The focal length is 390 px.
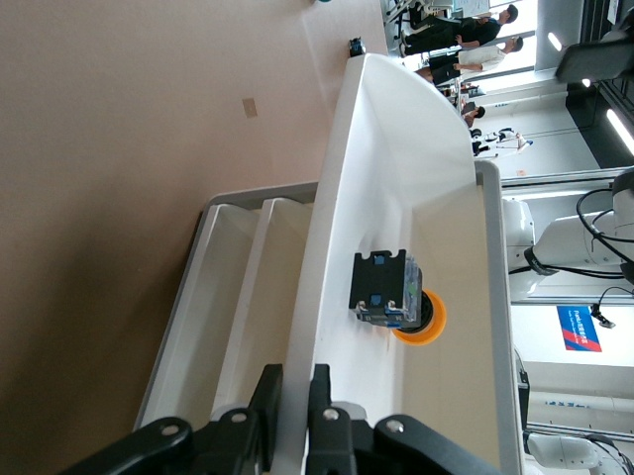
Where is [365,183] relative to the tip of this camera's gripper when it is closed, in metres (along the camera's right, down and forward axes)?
(0.039, -0.099, 0.080)

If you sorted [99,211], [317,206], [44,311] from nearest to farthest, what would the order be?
[317,206]
[44,311]
[99,211]

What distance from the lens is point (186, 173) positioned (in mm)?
384

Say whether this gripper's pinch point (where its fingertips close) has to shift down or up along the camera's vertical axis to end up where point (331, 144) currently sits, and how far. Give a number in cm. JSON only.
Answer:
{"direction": "up", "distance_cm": 11.1}

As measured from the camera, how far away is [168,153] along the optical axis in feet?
1.19

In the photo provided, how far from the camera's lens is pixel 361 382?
0.741ft

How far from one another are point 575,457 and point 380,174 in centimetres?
156.1

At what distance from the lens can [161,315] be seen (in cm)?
34.6

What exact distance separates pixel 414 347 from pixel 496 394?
8.0 centimetres

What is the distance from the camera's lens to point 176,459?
106 mm

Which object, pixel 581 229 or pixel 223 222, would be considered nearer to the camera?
pixel 223 222

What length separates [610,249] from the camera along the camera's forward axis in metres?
0.62

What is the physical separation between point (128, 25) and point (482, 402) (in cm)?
40.6

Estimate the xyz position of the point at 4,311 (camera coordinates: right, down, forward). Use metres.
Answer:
(-0.191, 0.042, 0.231)

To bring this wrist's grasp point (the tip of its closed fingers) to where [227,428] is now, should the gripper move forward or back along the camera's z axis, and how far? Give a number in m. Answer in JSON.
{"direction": "back", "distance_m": 0.053}

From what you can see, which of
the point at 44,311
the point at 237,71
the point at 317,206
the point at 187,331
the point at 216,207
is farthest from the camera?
the point at 237,71

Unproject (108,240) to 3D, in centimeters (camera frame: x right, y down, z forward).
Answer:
(-16.5, -0.1, 29.8)

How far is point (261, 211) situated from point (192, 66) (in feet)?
0.55

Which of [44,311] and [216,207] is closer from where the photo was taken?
[44,311]

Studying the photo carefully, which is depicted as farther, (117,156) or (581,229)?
(581,229)

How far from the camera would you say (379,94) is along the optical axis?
244mm

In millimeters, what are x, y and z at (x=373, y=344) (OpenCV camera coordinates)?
(35, 66, 247)

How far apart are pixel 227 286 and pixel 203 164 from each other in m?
0.13

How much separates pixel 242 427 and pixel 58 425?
222mm

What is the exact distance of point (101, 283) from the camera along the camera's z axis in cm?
29.1

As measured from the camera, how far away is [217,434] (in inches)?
4.24

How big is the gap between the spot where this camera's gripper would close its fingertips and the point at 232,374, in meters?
0.15
